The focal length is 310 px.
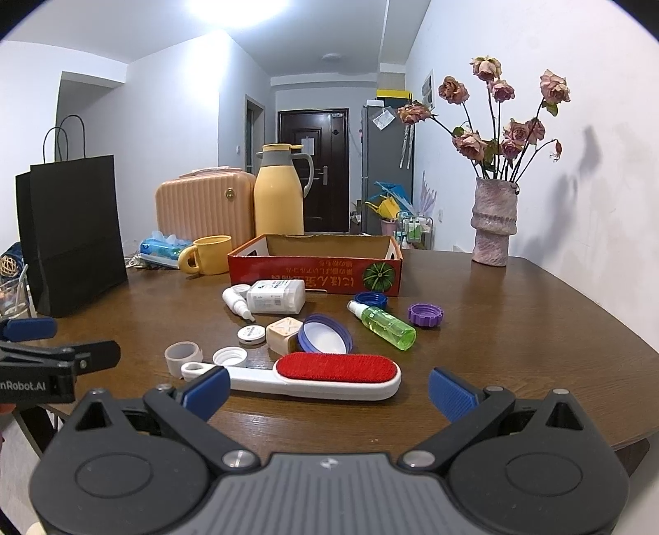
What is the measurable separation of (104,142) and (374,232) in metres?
3.547

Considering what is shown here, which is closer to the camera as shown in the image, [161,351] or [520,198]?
[161,351]

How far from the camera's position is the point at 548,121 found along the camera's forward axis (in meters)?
0.631

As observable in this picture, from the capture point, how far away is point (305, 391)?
0.291m

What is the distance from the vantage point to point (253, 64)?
316.6 centimetres

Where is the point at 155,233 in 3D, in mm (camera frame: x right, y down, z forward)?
(-484, -178, 738)

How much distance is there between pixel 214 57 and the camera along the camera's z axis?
7.471 ft

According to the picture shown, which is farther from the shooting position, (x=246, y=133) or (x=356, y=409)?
(x=246, y=133)

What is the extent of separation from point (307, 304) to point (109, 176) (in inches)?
22.97

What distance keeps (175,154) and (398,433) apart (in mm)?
3392

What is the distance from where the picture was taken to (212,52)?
2.252m

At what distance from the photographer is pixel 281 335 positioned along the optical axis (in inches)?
14.31

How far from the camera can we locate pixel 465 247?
5.116 feet

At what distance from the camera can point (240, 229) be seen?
81.0cm

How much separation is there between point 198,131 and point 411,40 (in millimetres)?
2445

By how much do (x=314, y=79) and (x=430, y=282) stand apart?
187.30 inches

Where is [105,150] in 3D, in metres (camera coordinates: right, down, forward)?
(-2.752, -1.796, 2.678)

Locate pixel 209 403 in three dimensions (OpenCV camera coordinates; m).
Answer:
(-0.046, 0.041, 0.106)

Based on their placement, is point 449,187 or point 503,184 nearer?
point 503,184

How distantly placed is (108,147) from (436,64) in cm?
362.5

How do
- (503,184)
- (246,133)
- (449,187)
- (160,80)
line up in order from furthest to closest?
1. (246,133)
2. (160,80)
3. (449,187)
4. (503,184)

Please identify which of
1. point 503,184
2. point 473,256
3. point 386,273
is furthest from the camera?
point 473,256

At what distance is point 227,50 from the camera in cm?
240.1
